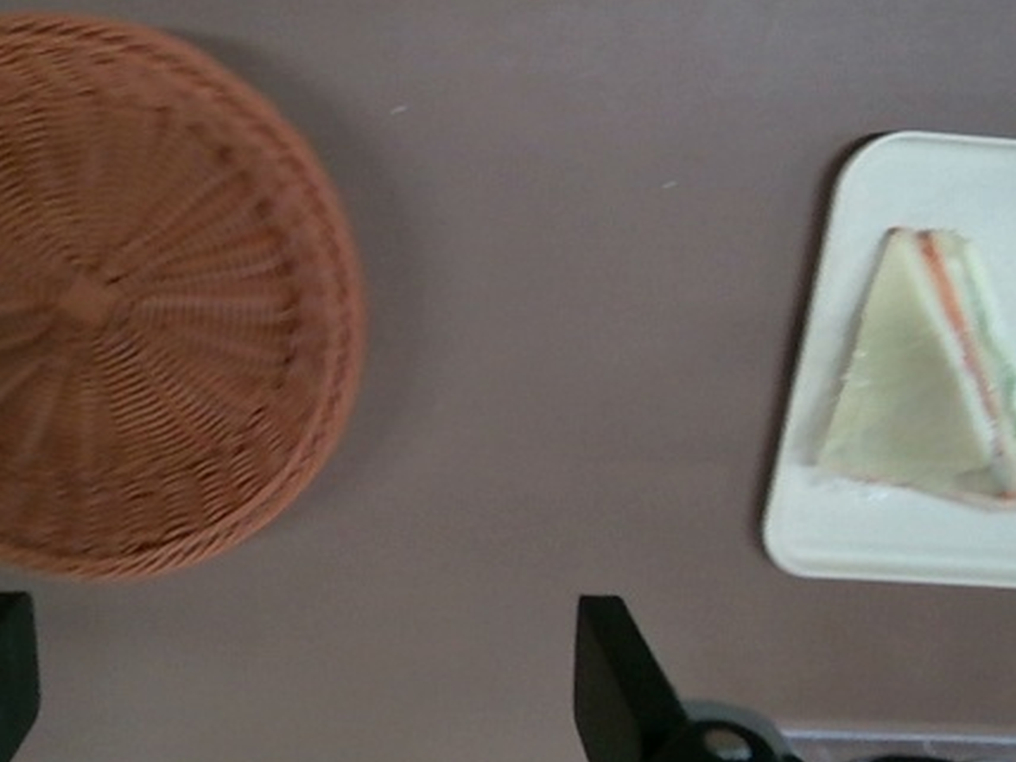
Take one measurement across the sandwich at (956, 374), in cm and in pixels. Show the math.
True span ≈ 13.7 cm
Endpoints: (930, 494), (980, 266)
Span in the image = √((980 − 930)² + (494 − 266)²) = 233 px
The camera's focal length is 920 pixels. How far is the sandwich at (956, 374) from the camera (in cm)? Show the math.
Distance from the camera = focal length × true span ÷ span in the image = 920 × 13.7 ÷ 233 = 54.1 cm
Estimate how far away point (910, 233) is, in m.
0.50
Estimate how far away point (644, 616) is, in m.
0.57
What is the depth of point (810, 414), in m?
0.52
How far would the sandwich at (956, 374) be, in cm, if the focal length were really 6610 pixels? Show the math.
Distance from the camera = focal length × true span ÷ span in the image = 6610 × 13.7 ÷ 233 = 388.7 cm
